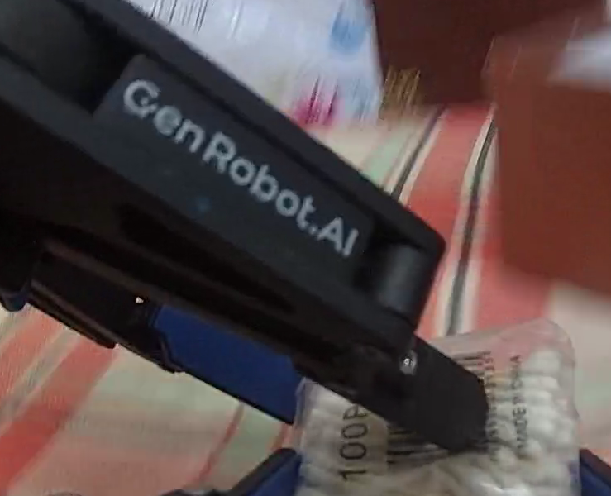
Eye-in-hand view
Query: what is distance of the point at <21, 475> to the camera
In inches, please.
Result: approximately 8.2 inches
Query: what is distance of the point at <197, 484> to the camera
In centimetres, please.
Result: approximately 19.2 centimetres
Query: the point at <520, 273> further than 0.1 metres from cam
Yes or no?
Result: yes
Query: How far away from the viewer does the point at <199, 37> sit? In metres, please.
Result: approximately 0.554 metres
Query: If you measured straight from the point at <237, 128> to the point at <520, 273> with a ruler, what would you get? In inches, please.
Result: approximately 8.3 inches
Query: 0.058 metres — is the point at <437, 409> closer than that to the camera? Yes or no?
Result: no
